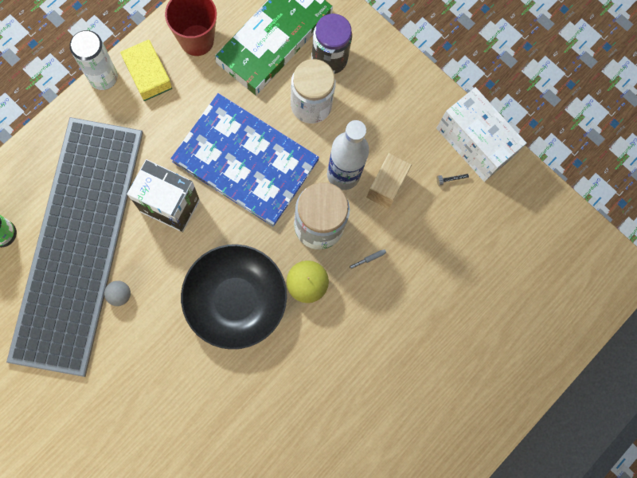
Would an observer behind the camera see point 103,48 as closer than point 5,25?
Yes

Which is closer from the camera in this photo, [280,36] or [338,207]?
[338,207]

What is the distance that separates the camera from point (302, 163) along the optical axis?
1.38m

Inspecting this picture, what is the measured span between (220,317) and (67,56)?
3.779ft

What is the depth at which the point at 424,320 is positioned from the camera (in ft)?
4.46

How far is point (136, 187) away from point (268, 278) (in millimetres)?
268

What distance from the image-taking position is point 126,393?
1.31 meters

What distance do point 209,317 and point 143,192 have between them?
24.0cm

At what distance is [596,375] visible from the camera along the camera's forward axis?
1.26 m

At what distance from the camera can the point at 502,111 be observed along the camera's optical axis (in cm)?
218.0

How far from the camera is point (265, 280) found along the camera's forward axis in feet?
4.42

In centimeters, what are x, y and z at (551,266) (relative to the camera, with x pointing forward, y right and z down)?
(138.9, 40.9, 4.8)

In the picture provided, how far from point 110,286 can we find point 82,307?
6.2 centimetres

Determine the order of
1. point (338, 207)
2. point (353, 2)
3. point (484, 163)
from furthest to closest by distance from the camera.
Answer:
point (353, 2) > point (484, 163) > point (338, 207)

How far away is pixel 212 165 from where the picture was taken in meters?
1.38

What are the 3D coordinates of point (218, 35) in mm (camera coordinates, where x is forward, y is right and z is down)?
(1447, -183, -372)

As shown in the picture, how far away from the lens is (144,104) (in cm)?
141.3
